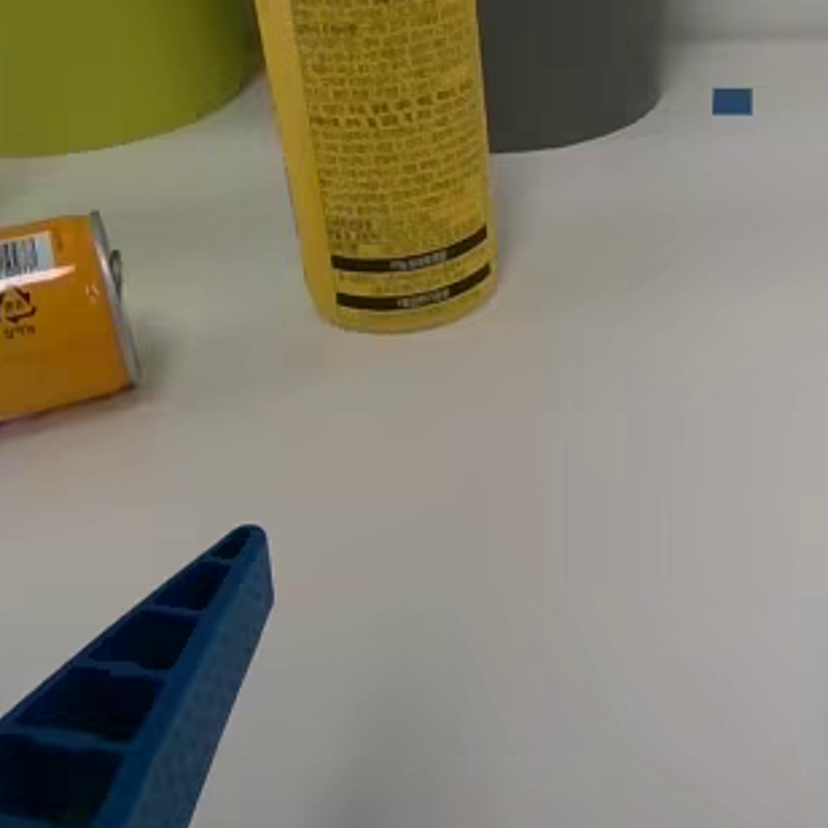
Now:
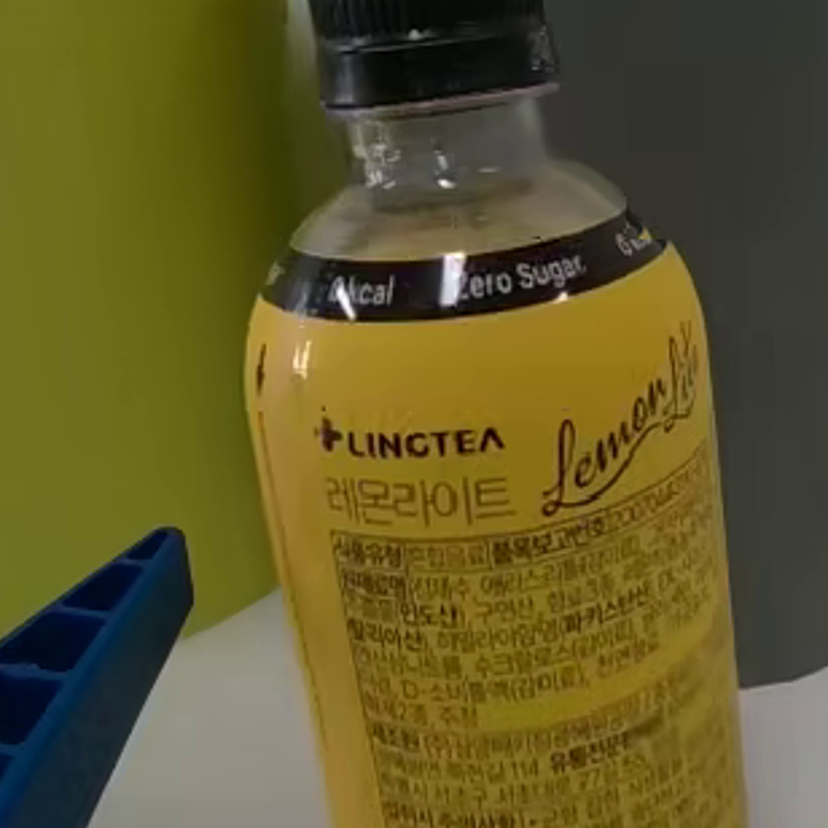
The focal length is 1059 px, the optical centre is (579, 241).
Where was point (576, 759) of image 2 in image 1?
out of view
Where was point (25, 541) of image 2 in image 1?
[34, 50]
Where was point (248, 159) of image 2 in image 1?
out of view
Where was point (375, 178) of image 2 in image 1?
out of view
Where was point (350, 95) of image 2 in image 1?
out of view
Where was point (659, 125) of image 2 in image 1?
out of view
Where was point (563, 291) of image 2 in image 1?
out of view
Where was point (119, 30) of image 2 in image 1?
out of view
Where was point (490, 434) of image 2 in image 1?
out of view
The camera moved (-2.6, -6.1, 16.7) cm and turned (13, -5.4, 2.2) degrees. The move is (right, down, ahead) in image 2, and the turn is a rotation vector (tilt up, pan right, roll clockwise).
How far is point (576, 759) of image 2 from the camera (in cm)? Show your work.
Match in image 1: out of view, so can't triangulate
Estimated depth ≈ 12.8 cm
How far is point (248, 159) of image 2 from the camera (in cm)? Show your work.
Match in image 1: out of view, so can't triangulate
Estimated depth ≈ 35.0 cm
